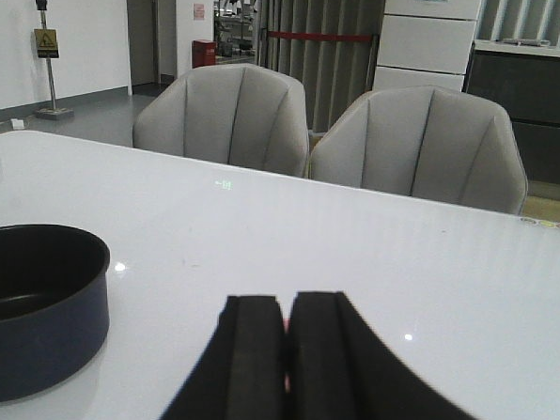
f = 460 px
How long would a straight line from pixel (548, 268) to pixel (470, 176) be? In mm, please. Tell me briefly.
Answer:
The distance is about 433 millimeters.
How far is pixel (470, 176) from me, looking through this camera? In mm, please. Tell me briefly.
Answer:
1066 millimeters.
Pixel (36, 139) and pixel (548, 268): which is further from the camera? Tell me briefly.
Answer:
Pixel (36, 139), I'd say.
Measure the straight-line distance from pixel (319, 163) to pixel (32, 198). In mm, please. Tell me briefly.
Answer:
The distance is about 619 millimeters.
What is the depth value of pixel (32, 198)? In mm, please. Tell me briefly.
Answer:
About 765 millimeters.
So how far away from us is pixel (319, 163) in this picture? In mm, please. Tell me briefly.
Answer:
I'd say 1111 millimeters.
